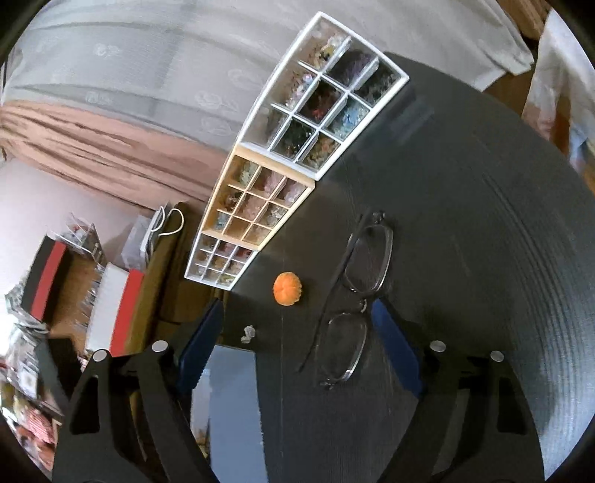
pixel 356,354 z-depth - 6in
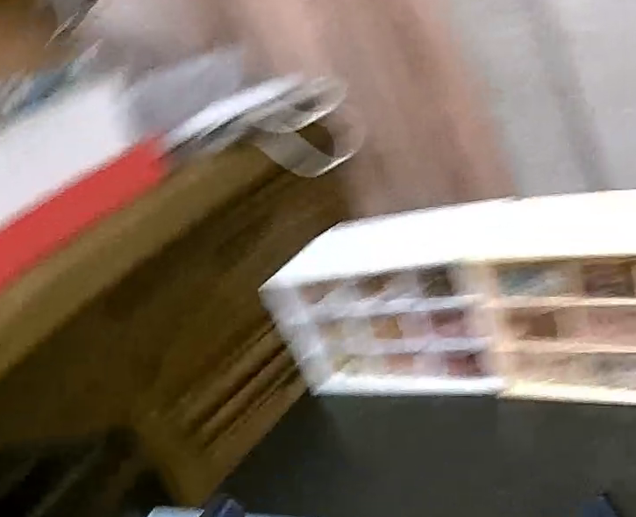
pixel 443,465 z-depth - 13in
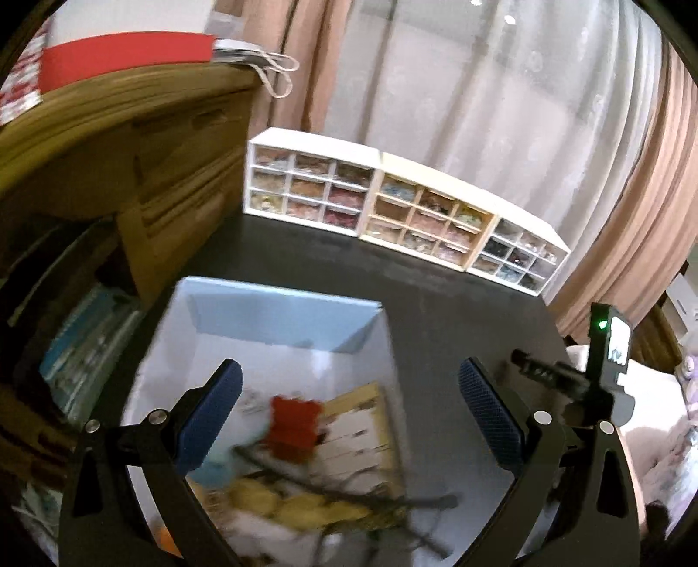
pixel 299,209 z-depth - 15in
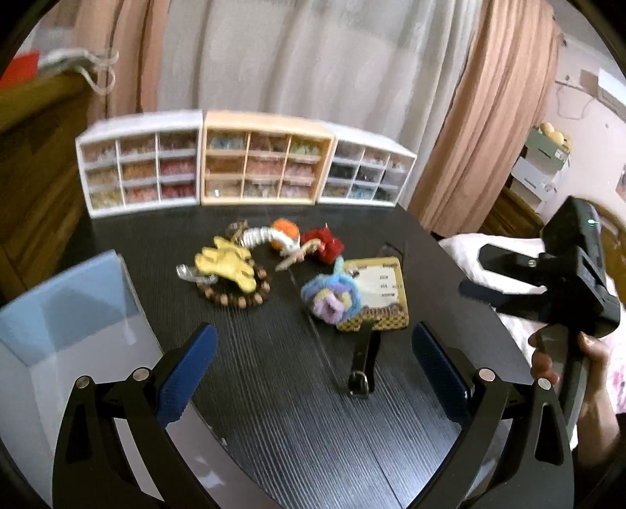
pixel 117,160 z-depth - 8in
